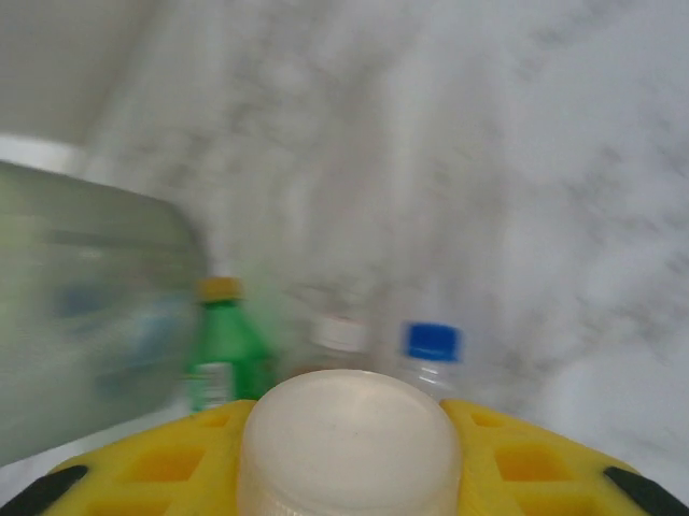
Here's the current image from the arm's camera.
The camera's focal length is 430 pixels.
(1) Determine whether the spot at 579,88 or the spot at 166,30 is closer to the camera.
Solution: spot at 579,88
(2) Q: distance between the spot at 579,88 and the spot at 166,30? (Unit: millimeters)
Solution: 404
(3) How much depth separates the spot at 335,262 from the spot at 129,425? (Unit: millimeters)
Solution: 129
(4) Say whether the spot at 564,172 is located less than 100 mm from the camera that shot this. (yes/no)
Solution: no
(5) From where this photo was taken, how far away is the spot at 526,435? (Unit: millimeters)
Solution: 74
(6) Estimate how far from the lens the spot at 479,243 is. (Unit: millimeters)
Solution: 250
